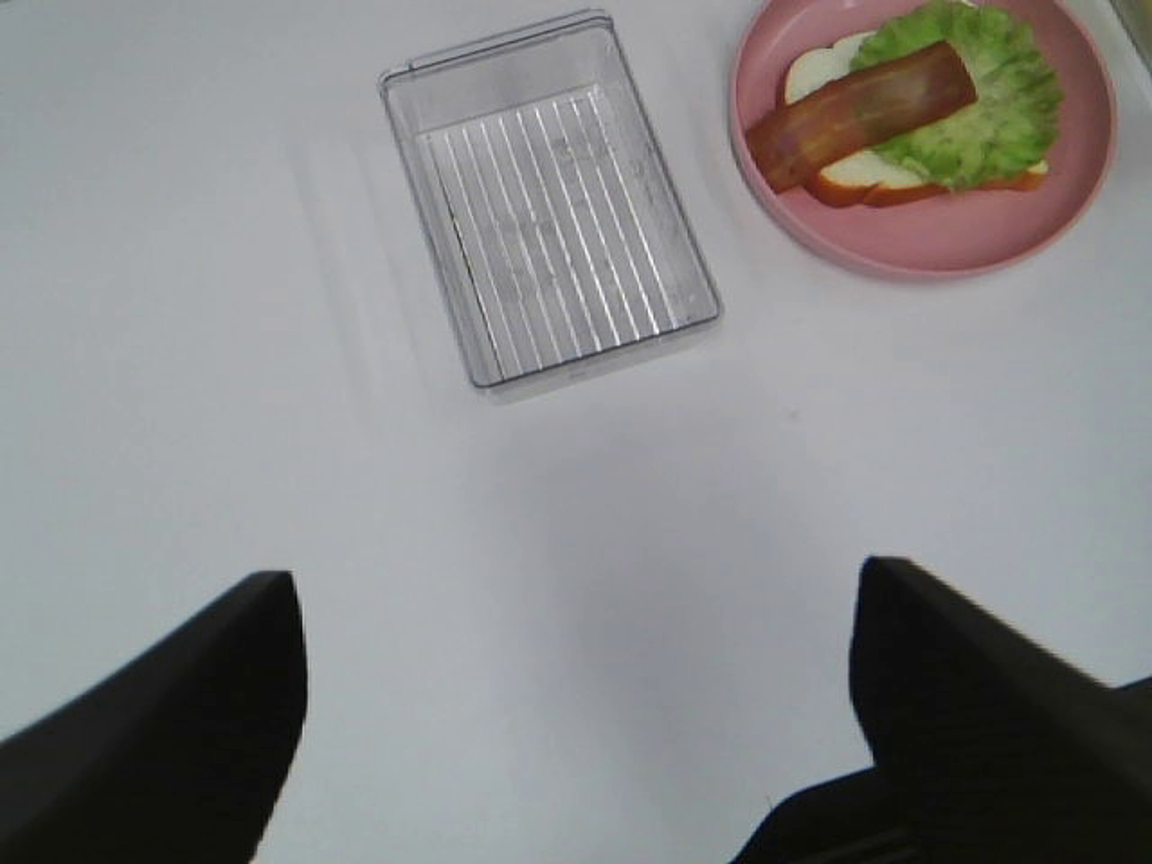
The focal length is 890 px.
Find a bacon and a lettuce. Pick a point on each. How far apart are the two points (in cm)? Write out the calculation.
Bacon: pixel (861, 108), depth: about 48.7 cm
Lettuce: pixel (998, 135), depth: about 48.8 cm
Gap across the image: about 7.6 cm
Depth gap = 48.8 - 48.7 = 0.1 cm
Distance = sqrt(gap across the image^2 + depth gap^2) = sqrt(7.6^2 + 0.1^2) = 7.6 cm
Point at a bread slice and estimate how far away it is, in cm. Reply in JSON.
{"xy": [861, 179], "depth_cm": 48.7}
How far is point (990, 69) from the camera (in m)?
0.499
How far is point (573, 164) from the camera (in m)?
0.518
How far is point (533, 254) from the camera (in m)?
0.503
